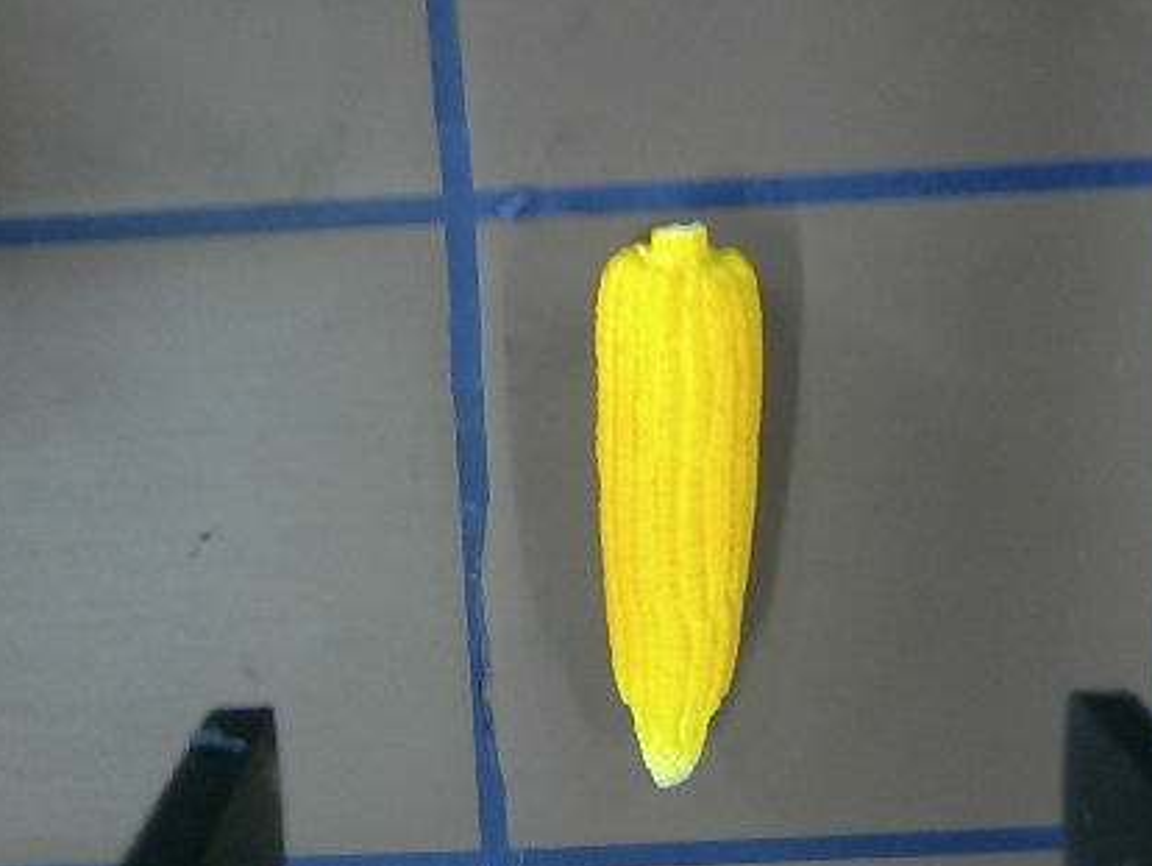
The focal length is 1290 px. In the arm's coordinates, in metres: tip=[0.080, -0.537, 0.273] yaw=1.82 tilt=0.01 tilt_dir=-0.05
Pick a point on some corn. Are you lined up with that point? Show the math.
Corn: pixel (677, 324)
Spot straight below the gripper: (617, 370)
Error right in the picture ≈ 0.018 m
Error up in the picture ≈ 0.015 m
Picture right, in the arm's axes = (cos(yaw), sin(yaw)) = (cos(1.82), sin(1.82)) = (-0.247, 0.969)
Picture up, in the arm's axes = (-sin(yaw), cos(yaw)) = (-0.969, -0.247)
Move = error right × picture right + error up × picture up = 0.018 × (-0.247, 0.969) + 0.015 × (-0.969, -0.247) = (-0.019, 0.014) m
Target = tip + move = (0.080, -0.537) + (-0.019, 0.014) = (0.061, -0.523) m
Length of the move = √((-0.019)² + 0.014²) = 0.024 m
Lined up (within 0.02 m)? 0.024 ≥ 0.02, so no
